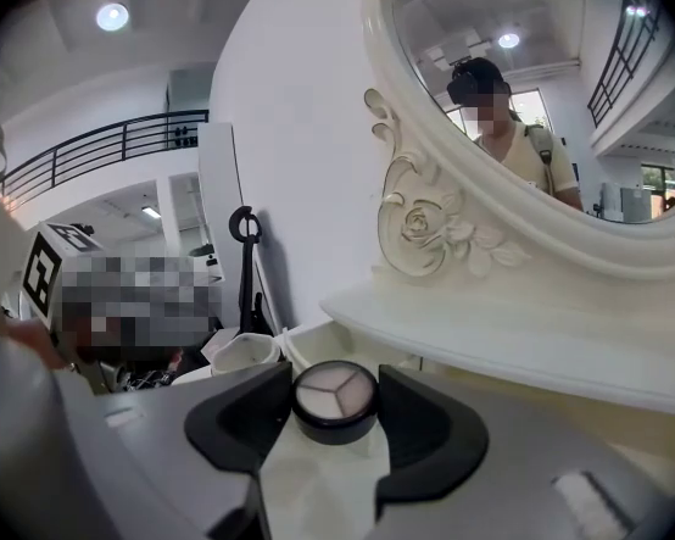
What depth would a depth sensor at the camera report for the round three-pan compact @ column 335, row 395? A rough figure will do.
9 cm
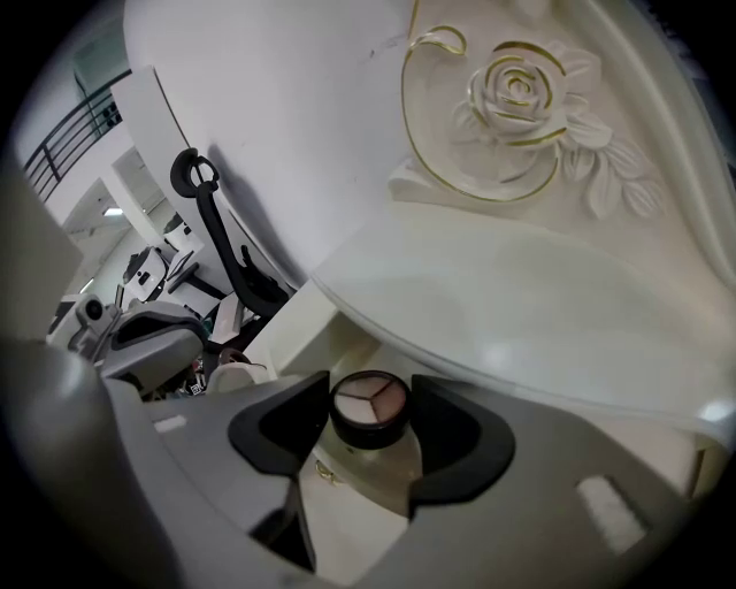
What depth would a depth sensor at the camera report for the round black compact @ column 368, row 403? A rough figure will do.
8 cm
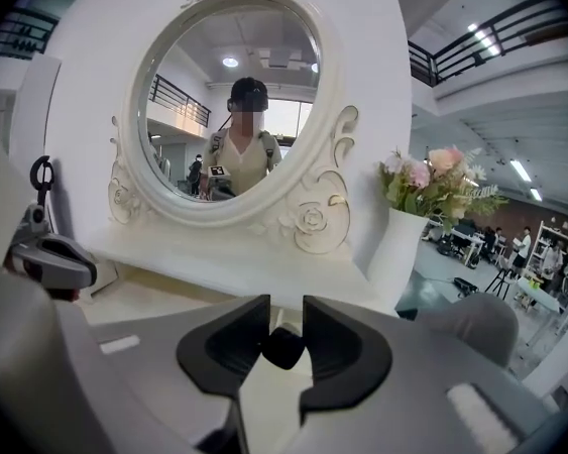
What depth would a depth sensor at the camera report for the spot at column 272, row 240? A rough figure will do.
33 cm
